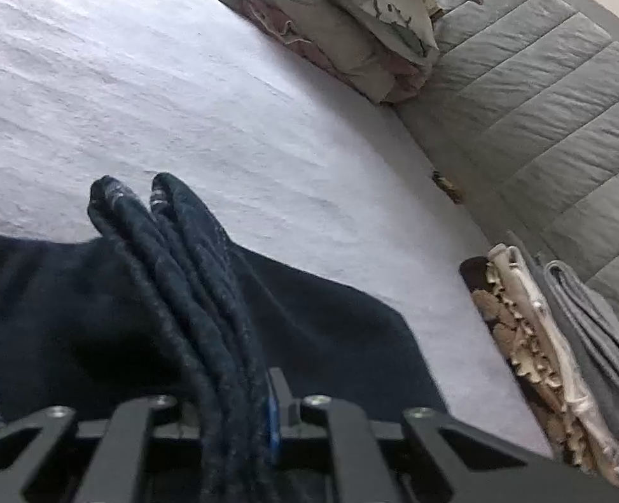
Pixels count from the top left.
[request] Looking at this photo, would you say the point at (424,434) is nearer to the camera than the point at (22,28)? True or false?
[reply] true
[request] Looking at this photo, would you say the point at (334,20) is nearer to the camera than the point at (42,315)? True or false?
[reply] false
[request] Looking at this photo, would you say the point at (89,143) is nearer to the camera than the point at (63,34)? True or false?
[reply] true
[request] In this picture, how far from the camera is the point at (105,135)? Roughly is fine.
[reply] That's 30 cm.
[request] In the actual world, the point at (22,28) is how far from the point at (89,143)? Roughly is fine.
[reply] Around 15 cm, point to point.
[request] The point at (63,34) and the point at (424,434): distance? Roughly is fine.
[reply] Around 41 cm, point to point.
